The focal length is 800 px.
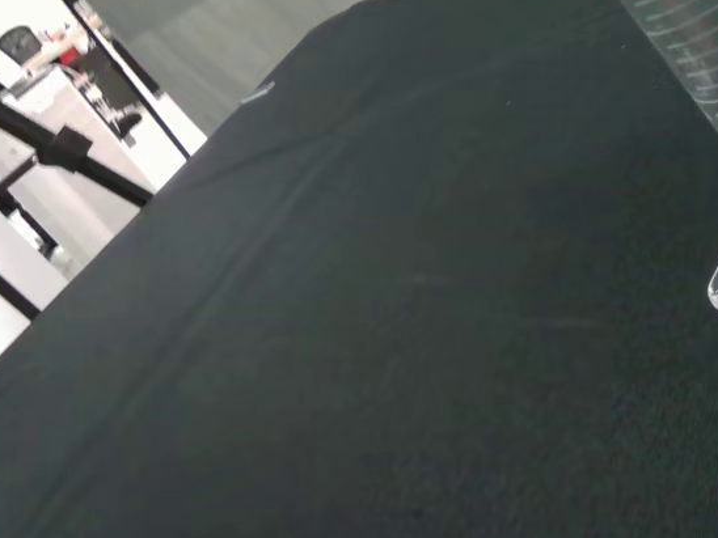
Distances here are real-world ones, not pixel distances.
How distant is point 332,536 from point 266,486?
1.88 inches

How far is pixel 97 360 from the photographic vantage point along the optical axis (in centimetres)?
49.3

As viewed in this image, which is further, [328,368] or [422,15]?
[422,15]

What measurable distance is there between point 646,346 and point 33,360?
0.448 m

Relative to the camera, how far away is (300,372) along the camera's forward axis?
13.61 inches

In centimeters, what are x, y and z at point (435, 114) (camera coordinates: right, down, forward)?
(4.8, -9.6, 49.9)

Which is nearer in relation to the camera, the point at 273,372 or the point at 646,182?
the point at 646,182

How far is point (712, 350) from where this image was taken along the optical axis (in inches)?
9.02

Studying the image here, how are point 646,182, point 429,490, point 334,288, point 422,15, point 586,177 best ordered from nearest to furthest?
point 429,490 < point 646,182 < point 586,177 < point 334,288 < point 422,15

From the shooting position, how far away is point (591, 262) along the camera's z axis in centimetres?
29.2

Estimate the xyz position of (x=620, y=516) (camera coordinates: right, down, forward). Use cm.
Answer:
(6.6, 6.3, 20.3)

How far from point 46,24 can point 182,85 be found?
458.1 centimetres

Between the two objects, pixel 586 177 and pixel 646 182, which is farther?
pixel 586 177

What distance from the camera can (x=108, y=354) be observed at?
0.491 m

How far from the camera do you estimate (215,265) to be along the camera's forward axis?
50.9 cm

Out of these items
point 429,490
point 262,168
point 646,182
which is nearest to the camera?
point 429,490

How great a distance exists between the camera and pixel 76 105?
2.608 metres

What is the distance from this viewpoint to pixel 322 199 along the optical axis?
19.40 inches

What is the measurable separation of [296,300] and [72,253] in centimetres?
279.1

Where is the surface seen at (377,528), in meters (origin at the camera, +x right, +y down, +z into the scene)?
(0.006, 0.080, 0.247)

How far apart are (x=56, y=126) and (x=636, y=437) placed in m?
2.576

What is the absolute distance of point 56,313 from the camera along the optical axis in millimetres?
618

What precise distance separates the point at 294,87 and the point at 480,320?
509mm
